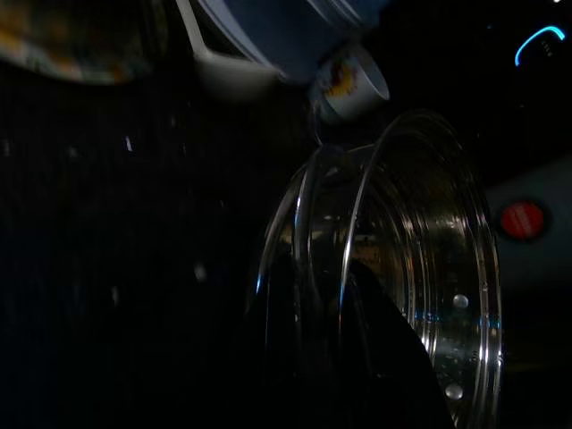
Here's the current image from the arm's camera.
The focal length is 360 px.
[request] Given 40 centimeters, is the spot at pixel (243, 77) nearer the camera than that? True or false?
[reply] True
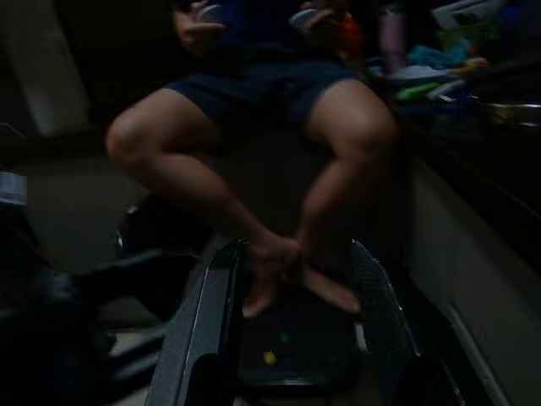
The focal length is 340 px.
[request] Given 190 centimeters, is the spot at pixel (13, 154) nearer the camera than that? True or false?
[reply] True
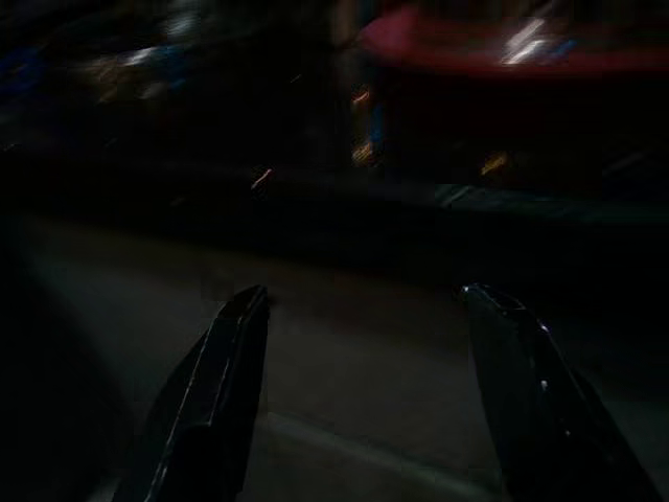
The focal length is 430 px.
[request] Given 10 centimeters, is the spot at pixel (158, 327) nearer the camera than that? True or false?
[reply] False
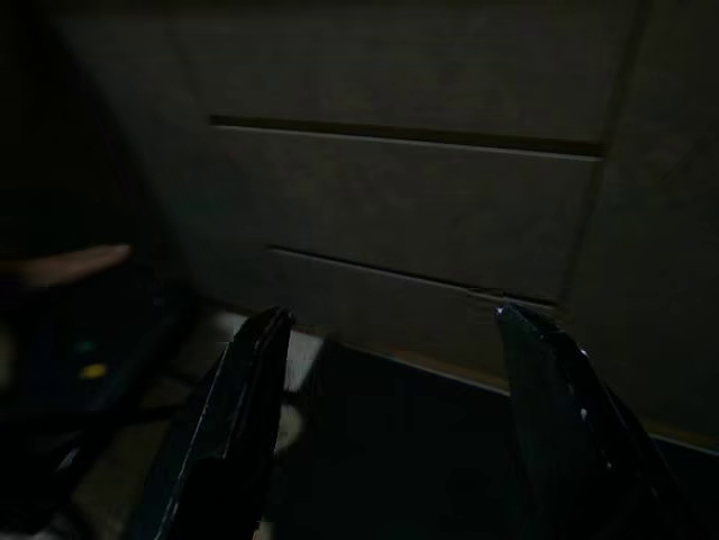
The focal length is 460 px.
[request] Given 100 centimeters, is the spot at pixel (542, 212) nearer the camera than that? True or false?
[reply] True
